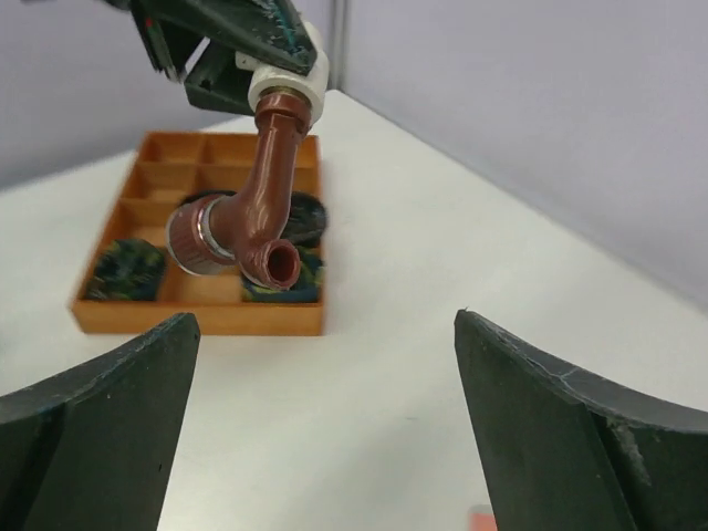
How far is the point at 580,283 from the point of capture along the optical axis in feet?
2.02

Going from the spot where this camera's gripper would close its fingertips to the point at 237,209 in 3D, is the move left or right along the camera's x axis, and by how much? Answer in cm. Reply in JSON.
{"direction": "left", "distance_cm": 4.2}

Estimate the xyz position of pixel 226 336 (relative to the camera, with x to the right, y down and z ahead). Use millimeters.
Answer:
(-138, 77, 509)

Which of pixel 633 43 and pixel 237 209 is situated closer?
pixel 237 209

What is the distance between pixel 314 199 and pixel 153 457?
0.49 m

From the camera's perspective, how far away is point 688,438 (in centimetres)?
5.4

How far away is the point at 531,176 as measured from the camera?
2.453ft

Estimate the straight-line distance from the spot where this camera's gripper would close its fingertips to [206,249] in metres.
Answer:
0.10

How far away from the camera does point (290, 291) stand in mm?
480

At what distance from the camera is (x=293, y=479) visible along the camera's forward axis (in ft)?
1.34

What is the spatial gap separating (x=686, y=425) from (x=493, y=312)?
1.704 ft

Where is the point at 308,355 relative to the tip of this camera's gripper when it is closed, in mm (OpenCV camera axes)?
(-39, 78, 352)

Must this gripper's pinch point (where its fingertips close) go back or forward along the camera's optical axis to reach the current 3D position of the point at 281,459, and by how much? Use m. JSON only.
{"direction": "forward", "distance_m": 0.272}

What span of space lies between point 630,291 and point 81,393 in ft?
2.17

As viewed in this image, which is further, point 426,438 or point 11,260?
point 11,260

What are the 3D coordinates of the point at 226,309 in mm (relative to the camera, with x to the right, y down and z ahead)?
(-130, 44, 478)

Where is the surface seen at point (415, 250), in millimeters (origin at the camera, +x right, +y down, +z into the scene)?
(80, -19, 633)

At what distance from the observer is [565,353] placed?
533mm

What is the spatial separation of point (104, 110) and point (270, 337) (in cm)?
47.5

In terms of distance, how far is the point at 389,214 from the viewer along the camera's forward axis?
0.68 m

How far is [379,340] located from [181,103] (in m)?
0.55

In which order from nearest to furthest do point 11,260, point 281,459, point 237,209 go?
point 237,209
point 281,459
point 11,260

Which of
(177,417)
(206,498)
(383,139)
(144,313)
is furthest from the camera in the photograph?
(383,139)

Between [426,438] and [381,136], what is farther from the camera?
[381,136]

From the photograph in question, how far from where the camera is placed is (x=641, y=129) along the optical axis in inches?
23.87

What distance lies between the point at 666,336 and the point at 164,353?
60.8cm

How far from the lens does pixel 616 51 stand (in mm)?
588
